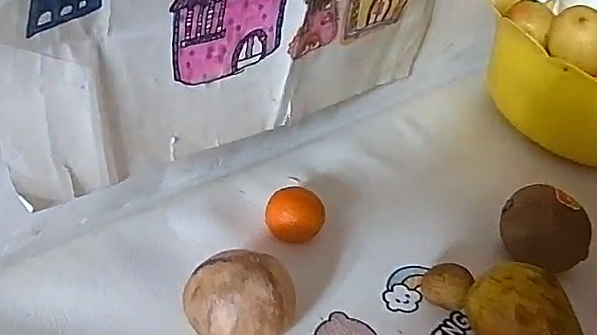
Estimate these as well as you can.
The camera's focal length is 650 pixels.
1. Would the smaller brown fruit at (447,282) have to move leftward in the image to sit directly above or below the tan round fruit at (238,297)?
yes
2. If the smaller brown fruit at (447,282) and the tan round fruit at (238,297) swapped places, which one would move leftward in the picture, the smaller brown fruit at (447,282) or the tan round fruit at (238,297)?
the smaller brown fruit
